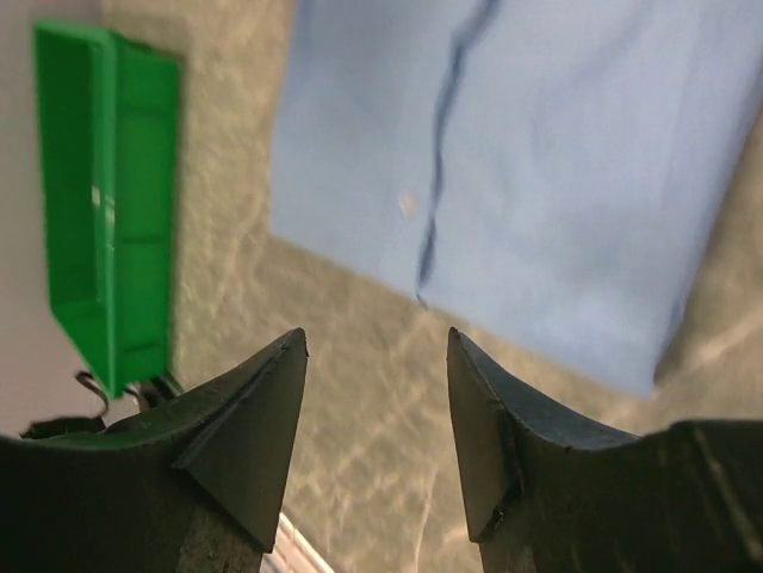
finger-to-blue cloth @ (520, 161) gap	0.110 metres
